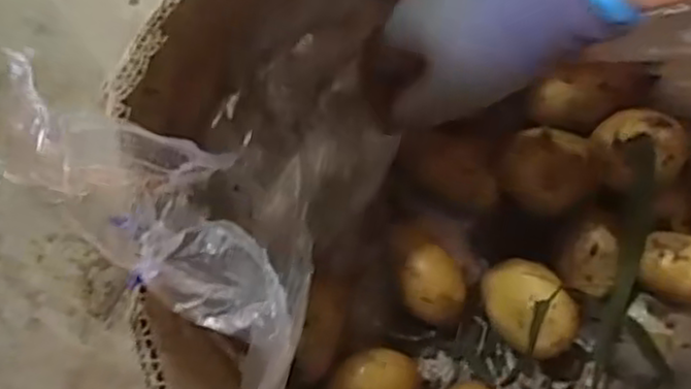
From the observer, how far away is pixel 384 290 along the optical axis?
487mm

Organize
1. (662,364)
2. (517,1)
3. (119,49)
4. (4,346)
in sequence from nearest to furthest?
1. (517,1)
2. (662,364)
3. (4,346)
4. (119,49)

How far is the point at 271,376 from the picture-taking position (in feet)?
0.849

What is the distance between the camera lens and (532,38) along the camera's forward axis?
0.327 m

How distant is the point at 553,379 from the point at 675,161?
162 millimetres

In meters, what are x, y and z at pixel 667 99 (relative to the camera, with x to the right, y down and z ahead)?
(0.222, -0.065, 0.510)

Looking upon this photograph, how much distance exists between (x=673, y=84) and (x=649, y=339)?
0.564 feet

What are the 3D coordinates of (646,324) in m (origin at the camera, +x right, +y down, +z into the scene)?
(0.186, 0.081, 0.459)

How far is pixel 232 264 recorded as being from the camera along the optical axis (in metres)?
0.267

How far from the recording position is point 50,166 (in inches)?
22.02

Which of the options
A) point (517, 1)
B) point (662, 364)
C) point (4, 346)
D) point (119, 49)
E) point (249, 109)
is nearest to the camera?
point (517, 1)

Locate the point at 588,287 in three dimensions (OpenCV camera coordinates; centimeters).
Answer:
(15.5, 5.9, 47.2)

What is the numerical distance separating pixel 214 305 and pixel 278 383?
35mm

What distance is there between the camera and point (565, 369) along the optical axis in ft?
1.624

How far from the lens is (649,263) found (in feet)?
1.479

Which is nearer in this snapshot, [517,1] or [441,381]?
[517,1]

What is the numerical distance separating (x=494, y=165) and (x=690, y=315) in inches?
6.05

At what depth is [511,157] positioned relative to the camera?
1.637 feet

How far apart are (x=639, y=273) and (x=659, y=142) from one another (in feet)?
0.266

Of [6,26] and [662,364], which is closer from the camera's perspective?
[662,364]

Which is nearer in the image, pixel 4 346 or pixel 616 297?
pixel 616 297

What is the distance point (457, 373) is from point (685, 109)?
0.773ft

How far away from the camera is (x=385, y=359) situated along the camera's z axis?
0.455 m
